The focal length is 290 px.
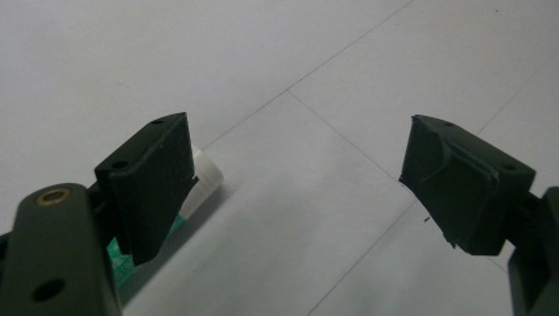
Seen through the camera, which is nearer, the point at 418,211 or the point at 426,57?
the point at 418,211

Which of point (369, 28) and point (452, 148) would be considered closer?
point (452, 148)

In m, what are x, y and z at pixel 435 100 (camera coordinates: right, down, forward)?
(0.088, -0.032, 0.160)

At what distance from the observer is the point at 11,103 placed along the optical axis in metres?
0.175

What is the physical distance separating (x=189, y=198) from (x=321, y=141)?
73mm

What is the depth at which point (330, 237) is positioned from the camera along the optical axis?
13.0 cm

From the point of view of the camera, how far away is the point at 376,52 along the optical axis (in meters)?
0.181

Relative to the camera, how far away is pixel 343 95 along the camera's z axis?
0.548 ft

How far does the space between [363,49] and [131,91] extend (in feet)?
0.487

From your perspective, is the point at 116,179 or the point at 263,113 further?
the point at 263,113

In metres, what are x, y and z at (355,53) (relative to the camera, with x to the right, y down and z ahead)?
(0.048, -0.067, 0.182)

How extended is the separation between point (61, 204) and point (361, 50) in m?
0.174

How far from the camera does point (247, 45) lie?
19.1cm

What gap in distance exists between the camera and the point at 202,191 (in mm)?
128

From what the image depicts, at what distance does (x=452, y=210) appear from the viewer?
0.078 m

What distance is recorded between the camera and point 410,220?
0.434 ft

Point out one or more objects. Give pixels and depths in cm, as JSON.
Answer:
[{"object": "tube", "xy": [201, 181], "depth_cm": 12.7}]

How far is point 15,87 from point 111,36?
0.068m
